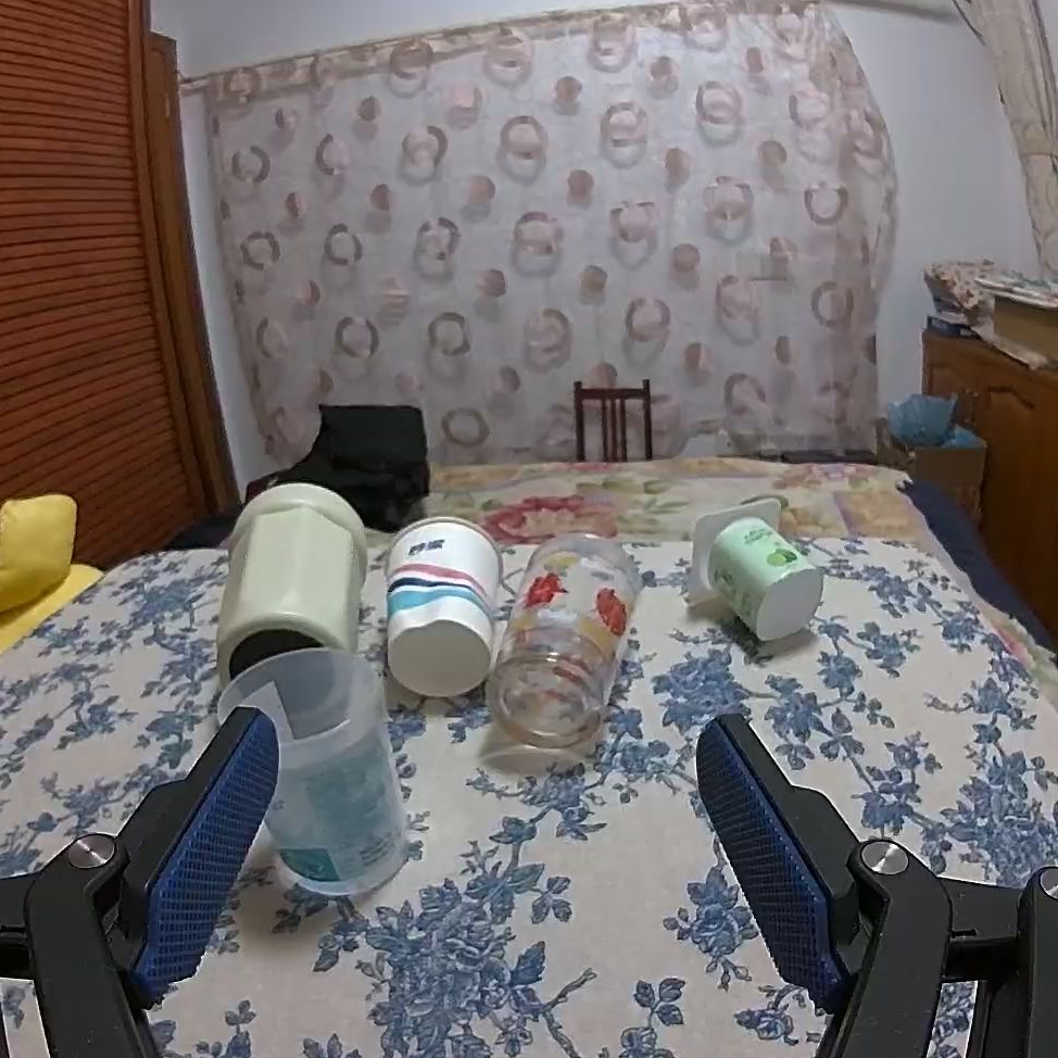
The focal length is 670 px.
- shallower of the cup at pixel <441, 571> and the yellow plush toy at pixel <30, 577>: the cup
- estimated width of the cup at pixel <441, 571>: 2.1 inches
- estimated 3D distance, the yellow plush toy at pixel <30, 577> to the cup at pixel <441, 571>: 23.6 inches
- the blue-flowered cloth at pixel <556, 1028> camera depth: 6.4 inches
